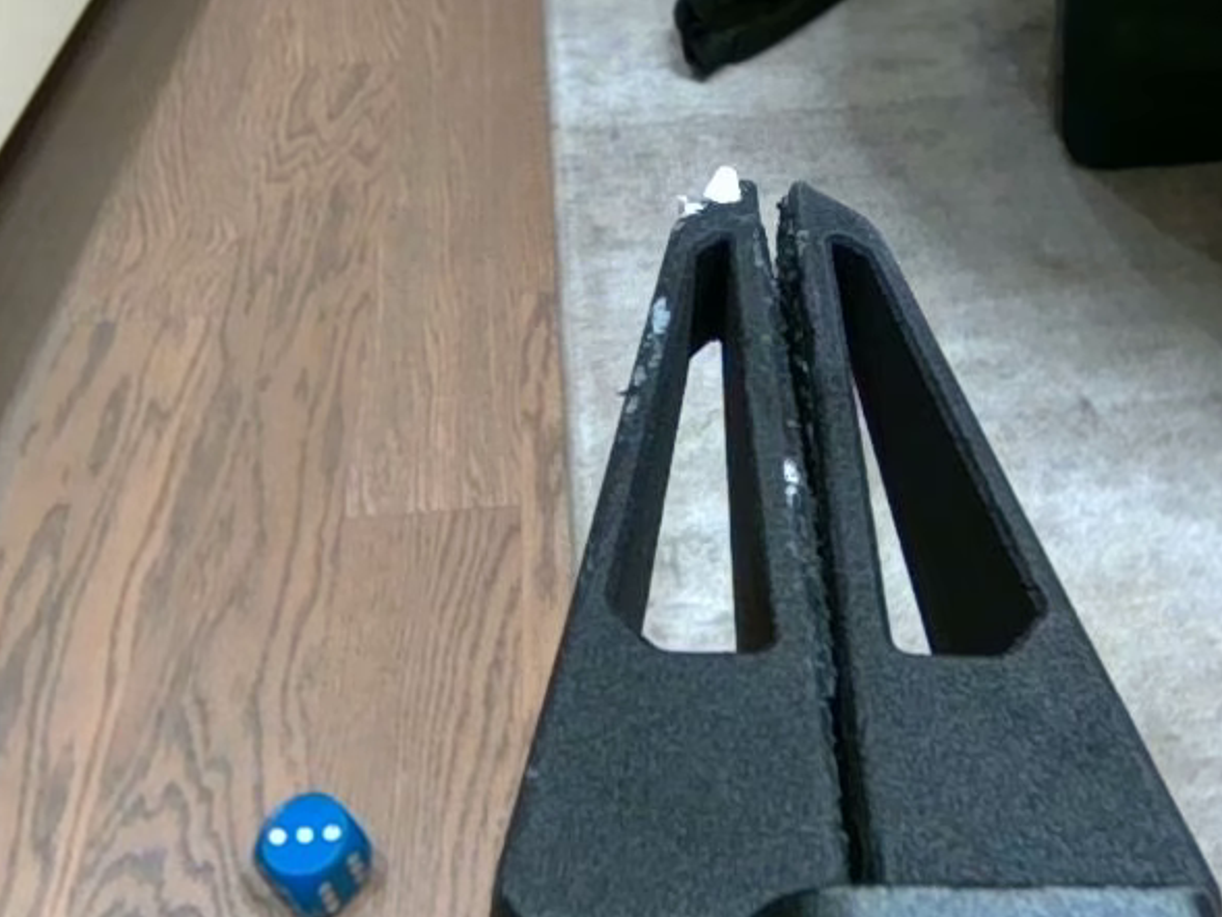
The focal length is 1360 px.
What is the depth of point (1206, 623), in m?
0.877
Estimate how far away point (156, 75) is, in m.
1.417
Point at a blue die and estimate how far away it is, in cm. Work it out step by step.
Position in the image: (316, 855)
Endpoints: (272, 813), (357, 898)
Span in pixels = √((357 − 272)² + (898 − 813)²) = 120 px
Actual span ≈ 6.8 cm
Depth = focal length × actual span / span in pixels = 1360 × 6.8 / 120 = 77.1 cm
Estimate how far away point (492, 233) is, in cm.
120.1
